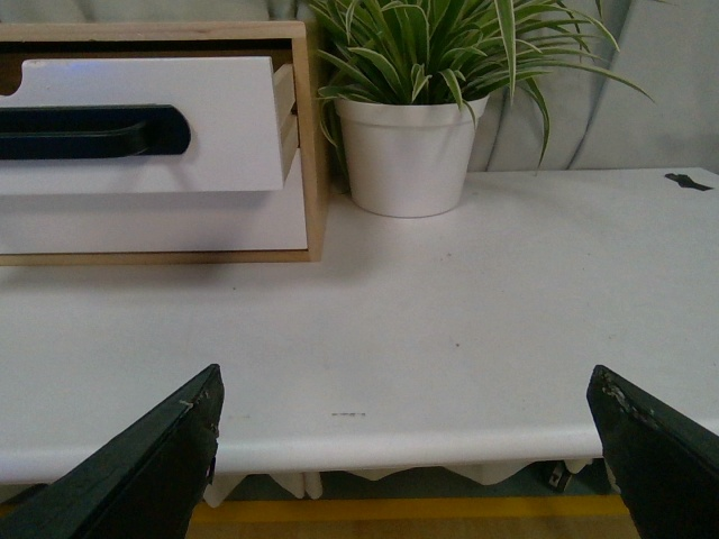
which farther pixel x=0, y=353 vs the white potted plant at x=410, y=152 - the white potted plant at x=410, y=152
3D dist the white potted plant at x=410, y=152 to pixel x=448, y=112 - 0.056 metres
pixel x=475, y=373 z-depth - 0.313 metres
